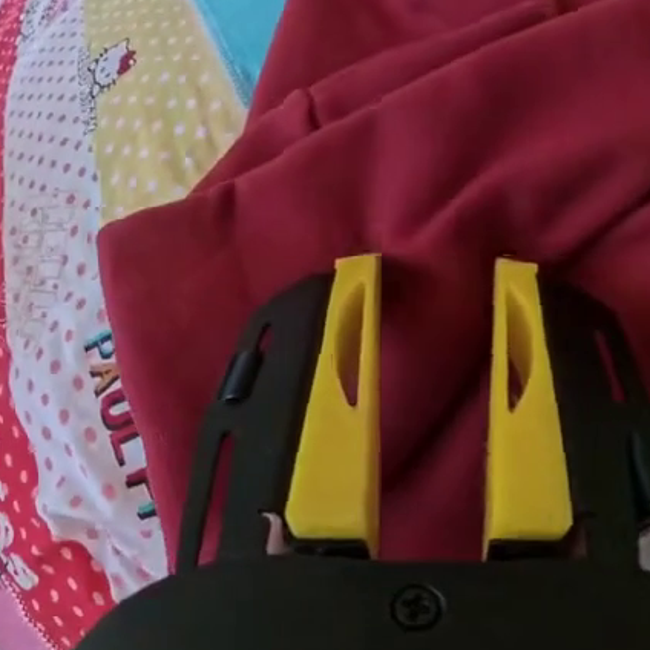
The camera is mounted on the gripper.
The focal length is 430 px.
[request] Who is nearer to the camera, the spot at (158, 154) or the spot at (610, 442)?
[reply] The spot at (610, 442).
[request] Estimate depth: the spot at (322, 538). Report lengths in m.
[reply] 0.068 meters.
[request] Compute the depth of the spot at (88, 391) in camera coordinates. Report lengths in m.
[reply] 0.232 meters.
